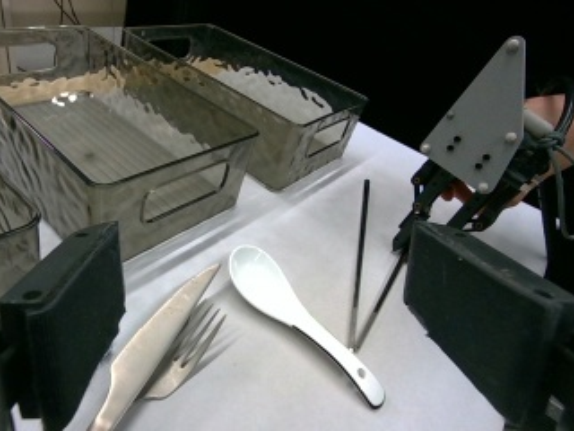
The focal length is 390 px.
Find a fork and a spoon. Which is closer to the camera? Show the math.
Fork: pixel (191, 345), depth ≈ 24.1 cm
Spoon: pixel (295, 304), depth ≈ 27.2 cm
Compare the depths: 24.1 < 27.2
Answer: fork
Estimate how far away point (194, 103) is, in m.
0.36
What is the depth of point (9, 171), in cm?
30.6
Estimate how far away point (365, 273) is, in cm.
33.0
